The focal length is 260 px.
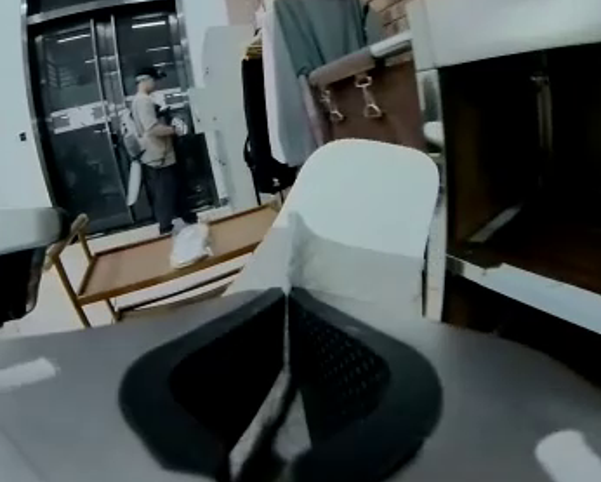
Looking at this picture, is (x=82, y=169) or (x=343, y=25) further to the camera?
(x=82, y=169)

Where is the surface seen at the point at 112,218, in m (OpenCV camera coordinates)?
(-2.254, -0.150, 2.775)

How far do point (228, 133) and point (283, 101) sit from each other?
1.52 meters

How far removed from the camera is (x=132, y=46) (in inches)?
82.59

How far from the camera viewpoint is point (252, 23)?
1705mm

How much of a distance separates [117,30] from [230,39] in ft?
5.54

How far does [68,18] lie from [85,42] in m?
0.37

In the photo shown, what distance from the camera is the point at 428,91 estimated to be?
0.762 feet

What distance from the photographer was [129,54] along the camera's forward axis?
2128mm

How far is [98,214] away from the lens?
8.824ft

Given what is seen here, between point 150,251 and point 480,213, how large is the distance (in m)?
0.84

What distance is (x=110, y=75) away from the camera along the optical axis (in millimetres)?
2137

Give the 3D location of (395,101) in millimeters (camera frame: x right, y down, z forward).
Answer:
(131, -180, 307)

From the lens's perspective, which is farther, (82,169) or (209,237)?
(82,169)

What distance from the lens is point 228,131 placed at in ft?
6.53

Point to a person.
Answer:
[155, 147]

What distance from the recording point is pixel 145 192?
282.7cm

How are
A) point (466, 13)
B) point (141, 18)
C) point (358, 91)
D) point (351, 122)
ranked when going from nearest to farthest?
point (466, 13)
point (358, 91)
point (351, 122)
point (141, 18)
